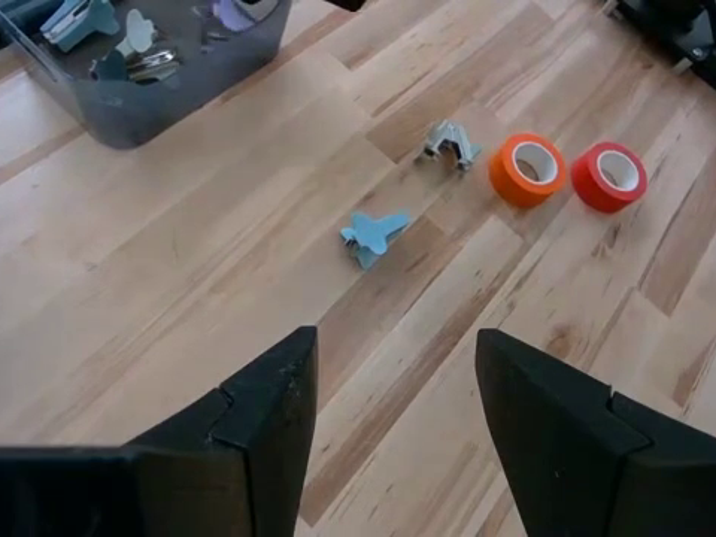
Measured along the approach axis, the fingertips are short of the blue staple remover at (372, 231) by 25.1 cm.
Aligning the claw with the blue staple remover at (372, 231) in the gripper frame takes 0.2 cm to the right and 3.9 cm down.
